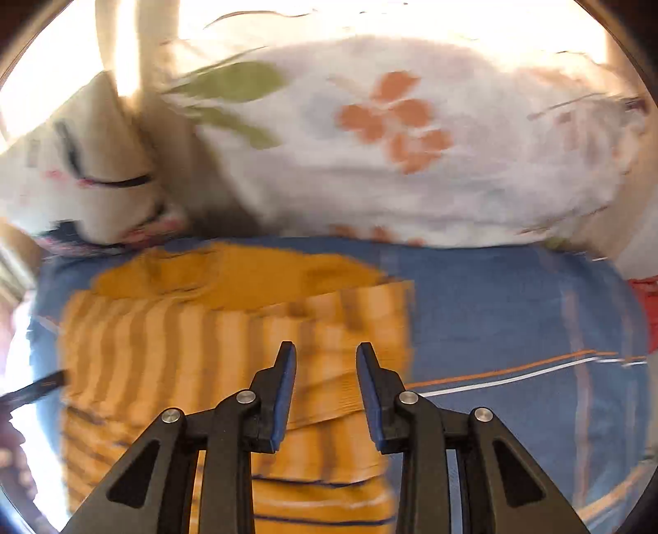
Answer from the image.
1. Distance from camera to the spot at pixel x=346, y=281: does it exceed 200 mm? (yes/no)
yes
2. Tell me the distance between the camera and the spot at pixel x=436, y=267.
The spot at pixel x=436, y=267 sits about 284 mm away.
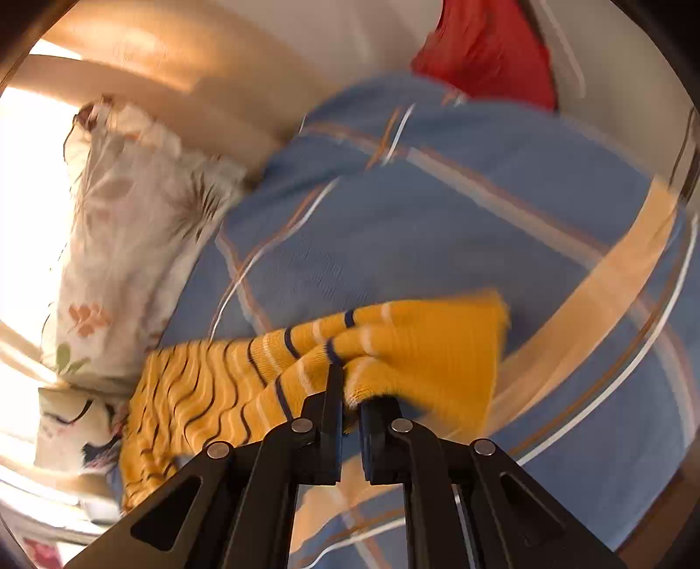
3. Distance from camera to the spot at pixel x=395, y=230: does it exceed 80 mm? (yes/no)
yes
4. Tell me the distance between the camera and the spot at pixel x=341, y=275.
The spot at pixel x=341, y=275 sits about 179 mm away.
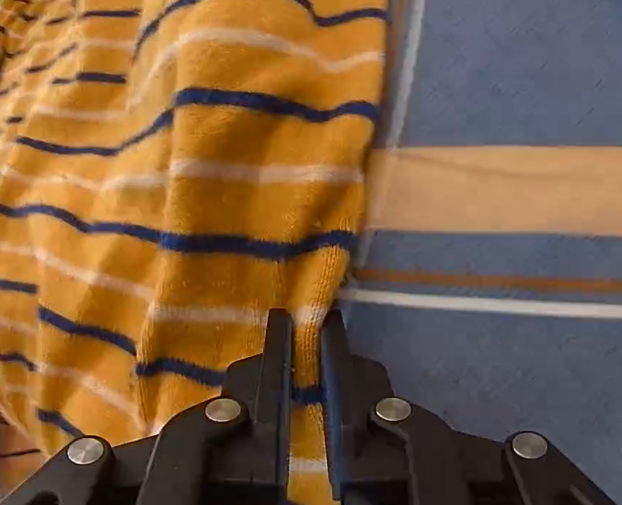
5. Distance from camera to the spot at pixel x=165, y=360: does it exceed 60 mm? (yes/no)
yes
6. Tell me the distance between the camera and the spot at pixel x=138, y=314.
The spot at pixel x=138, y=314 sits about 163 mm away.
